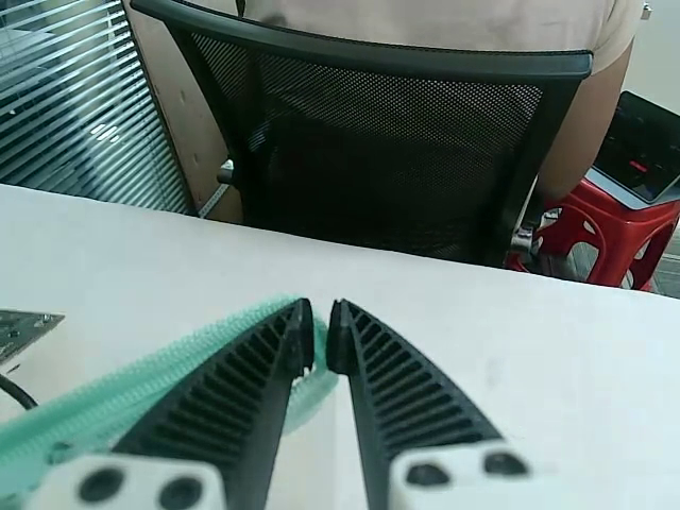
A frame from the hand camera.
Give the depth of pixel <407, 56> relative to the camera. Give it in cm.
Approximately 45.1 cm
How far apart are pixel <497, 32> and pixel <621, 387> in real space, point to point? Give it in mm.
Approximately 335 mm
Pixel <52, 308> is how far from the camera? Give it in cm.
Approximately 37.6 cm
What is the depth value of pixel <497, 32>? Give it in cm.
Approximately 46.2 cm
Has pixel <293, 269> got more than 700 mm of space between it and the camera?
No
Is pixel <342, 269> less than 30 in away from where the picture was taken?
Yes
